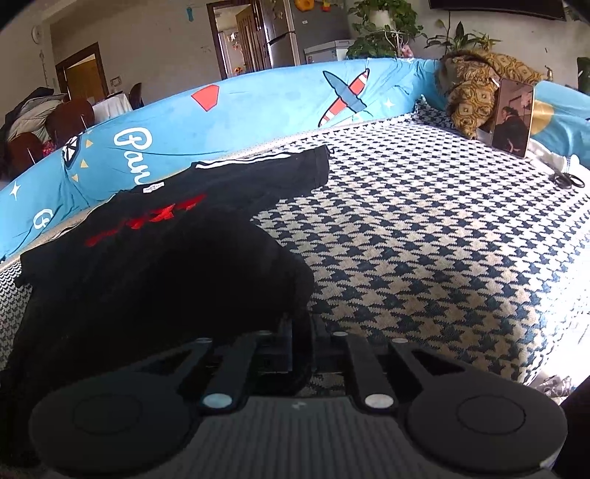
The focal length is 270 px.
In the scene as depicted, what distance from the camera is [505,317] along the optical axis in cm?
16.3

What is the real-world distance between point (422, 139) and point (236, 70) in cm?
487.8

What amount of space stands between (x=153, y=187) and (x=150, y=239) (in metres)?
0.188

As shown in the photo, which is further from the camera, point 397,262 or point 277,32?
point 277,32

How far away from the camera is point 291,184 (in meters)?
0.349

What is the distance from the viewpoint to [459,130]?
0.443m

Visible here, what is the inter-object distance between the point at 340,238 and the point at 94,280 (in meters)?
0.293

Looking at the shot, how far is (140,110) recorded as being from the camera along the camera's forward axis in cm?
45.2

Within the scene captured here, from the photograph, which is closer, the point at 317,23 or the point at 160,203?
the point at 160,203

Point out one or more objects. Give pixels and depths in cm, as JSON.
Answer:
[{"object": "mustard patterned cloth", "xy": [475, 88], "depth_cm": 37.3}, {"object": "phone", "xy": [512, 117], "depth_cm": 34.3}]

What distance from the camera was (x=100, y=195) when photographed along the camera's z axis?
463mm

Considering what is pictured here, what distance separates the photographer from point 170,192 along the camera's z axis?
0.412 metres

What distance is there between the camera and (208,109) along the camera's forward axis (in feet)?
1.597

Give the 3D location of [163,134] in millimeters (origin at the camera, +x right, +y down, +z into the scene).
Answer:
(-274, -248, 474)

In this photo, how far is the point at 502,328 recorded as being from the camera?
0.518ft

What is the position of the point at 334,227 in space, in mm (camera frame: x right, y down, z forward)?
(38, -30, 282)

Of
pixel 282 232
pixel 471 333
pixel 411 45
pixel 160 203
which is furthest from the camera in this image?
pixel 411 45

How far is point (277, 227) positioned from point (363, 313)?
5.94 inches
